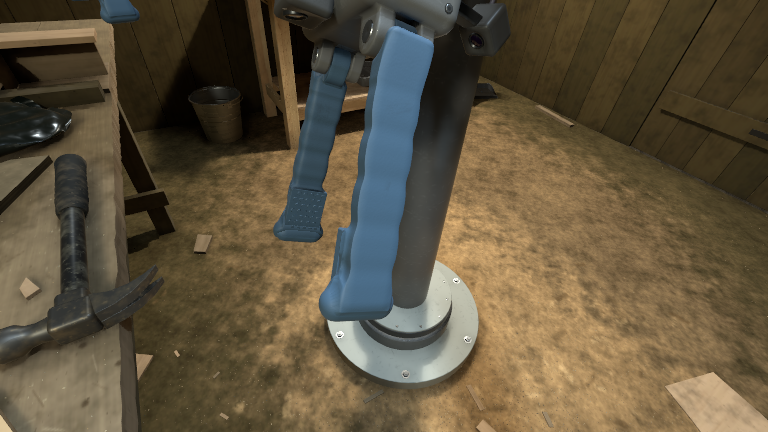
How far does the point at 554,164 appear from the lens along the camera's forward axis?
2.13 m

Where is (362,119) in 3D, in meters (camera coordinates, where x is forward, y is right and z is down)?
(2.439, -0.152, -0.682)

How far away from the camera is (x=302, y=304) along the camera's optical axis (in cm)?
126.7

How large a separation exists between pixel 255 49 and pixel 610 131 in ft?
8.01

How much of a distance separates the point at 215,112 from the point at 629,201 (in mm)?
2335

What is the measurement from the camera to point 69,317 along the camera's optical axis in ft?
1.00

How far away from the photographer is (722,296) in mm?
1419

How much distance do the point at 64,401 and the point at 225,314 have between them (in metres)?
1.00

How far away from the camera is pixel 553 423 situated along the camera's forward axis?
39.92 inches

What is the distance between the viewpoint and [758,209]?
1.91 meters

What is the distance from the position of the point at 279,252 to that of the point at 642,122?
2.40 m

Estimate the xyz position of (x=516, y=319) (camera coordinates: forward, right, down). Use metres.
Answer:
(1.275, 0.489, 0.382)

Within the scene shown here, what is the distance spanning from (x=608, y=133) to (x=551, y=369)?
2.01 metres

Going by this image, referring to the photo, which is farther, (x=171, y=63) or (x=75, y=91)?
(x=171, y=63)

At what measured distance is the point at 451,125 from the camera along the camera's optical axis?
0.70m

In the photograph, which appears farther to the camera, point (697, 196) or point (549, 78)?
point (549, 78)

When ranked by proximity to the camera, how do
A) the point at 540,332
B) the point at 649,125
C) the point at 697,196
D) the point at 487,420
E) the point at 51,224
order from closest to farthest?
1. the point at 51,224
2. the point at 487,420
3. the point at 540,332
4. the point at 697,196
5. the point at 649,125

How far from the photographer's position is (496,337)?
3.983 feet

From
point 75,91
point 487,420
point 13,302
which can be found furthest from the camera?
point 487,420

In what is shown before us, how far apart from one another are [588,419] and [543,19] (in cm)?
269.6

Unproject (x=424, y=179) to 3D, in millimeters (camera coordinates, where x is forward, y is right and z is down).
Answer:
(786, 92, -83)

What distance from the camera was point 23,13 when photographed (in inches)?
62.77
